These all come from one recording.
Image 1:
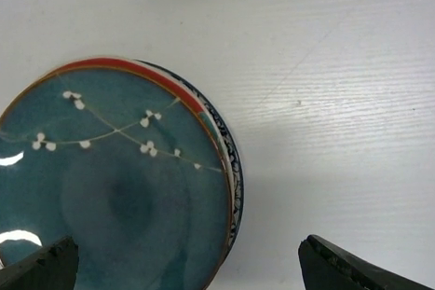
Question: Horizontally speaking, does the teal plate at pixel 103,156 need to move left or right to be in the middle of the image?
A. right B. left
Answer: A

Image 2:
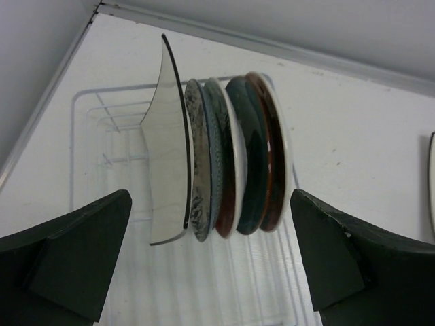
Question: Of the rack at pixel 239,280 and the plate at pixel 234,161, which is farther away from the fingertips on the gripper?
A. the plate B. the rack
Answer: B

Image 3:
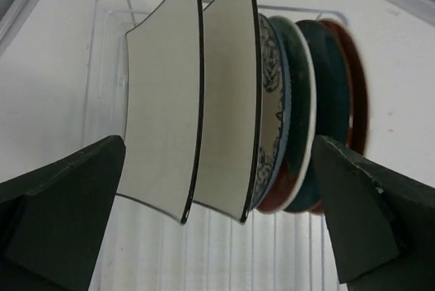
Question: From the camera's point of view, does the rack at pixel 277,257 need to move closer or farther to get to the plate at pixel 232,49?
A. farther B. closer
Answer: B

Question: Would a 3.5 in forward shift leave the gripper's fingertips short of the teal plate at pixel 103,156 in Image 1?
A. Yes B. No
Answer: A

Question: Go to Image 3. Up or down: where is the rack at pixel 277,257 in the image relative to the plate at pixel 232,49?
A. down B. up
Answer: A

